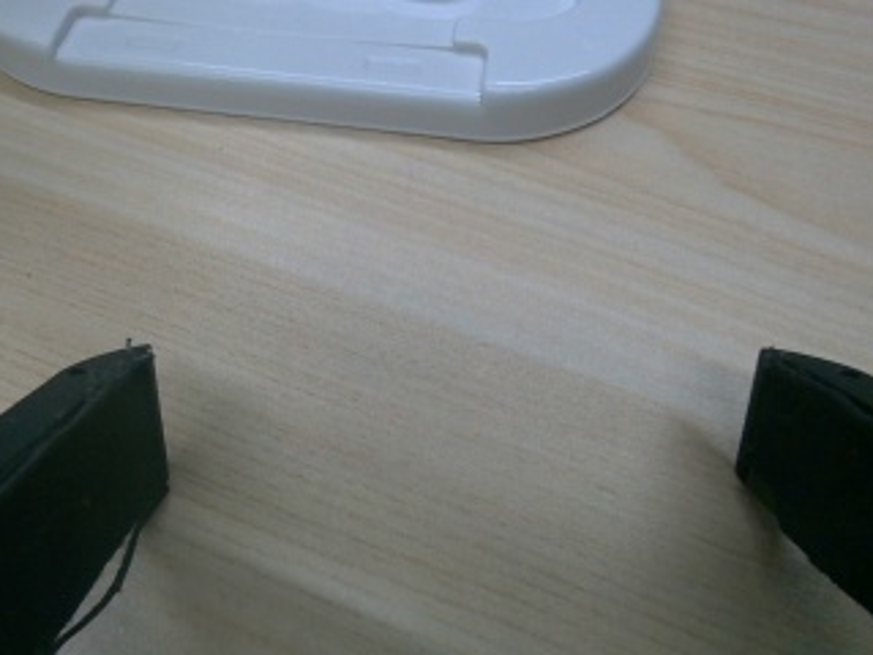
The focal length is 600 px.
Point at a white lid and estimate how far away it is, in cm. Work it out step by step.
Location: (465, 69)
Edge pixels: (9, 70), (645, 70)
Span in the image = 645 - 9 = 636 px
Physical span: about 14.4 cm
Distance = focal length * physical span / span in the image = 600 * 14.4 / 636 = 13.6 cm
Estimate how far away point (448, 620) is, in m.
0.088
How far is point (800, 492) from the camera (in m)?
0.073
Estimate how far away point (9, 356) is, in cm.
10.8
